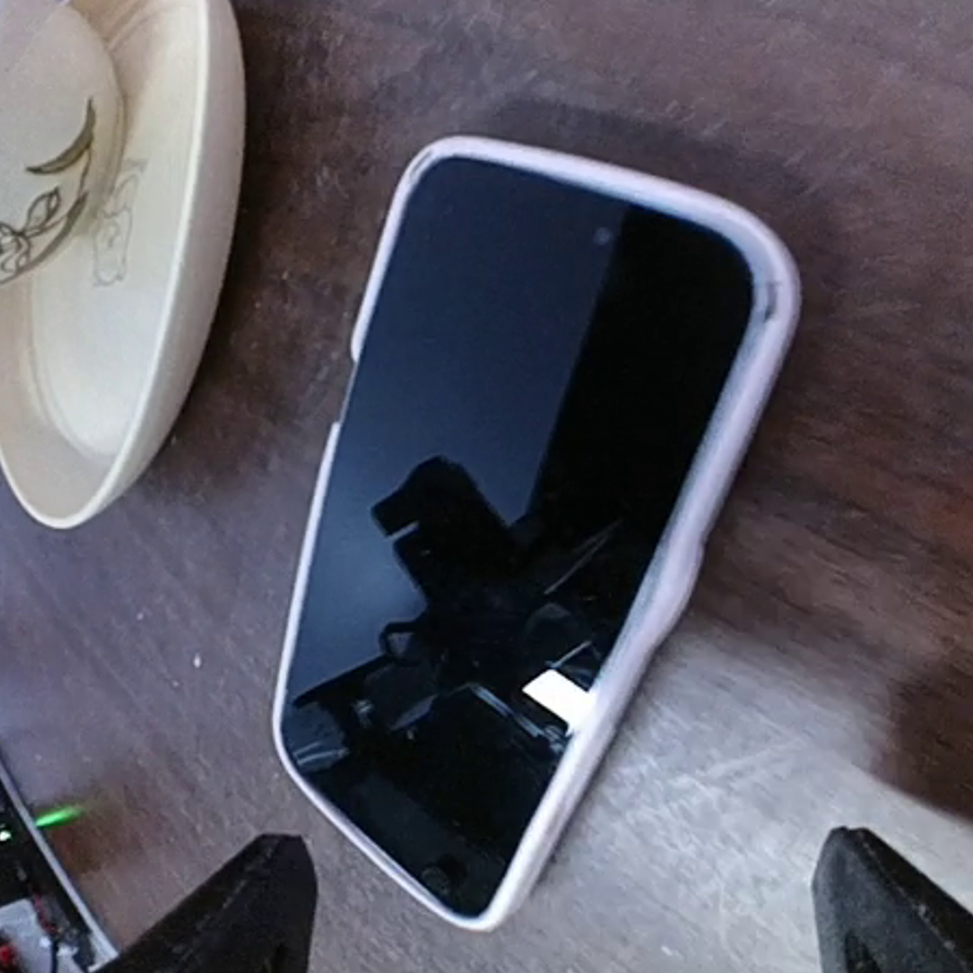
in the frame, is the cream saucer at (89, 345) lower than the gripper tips no
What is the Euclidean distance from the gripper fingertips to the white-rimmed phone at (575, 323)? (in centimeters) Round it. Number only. 8
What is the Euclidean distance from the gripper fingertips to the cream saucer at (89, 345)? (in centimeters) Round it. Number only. 24
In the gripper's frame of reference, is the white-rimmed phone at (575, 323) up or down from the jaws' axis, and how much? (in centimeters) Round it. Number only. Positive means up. 7
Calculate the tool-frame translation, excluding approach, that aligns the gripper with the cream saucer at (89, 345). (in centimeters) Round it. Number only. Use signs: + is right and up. -17, 4
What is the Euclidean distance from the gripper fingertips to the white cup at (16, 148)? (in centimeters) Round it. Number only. 23
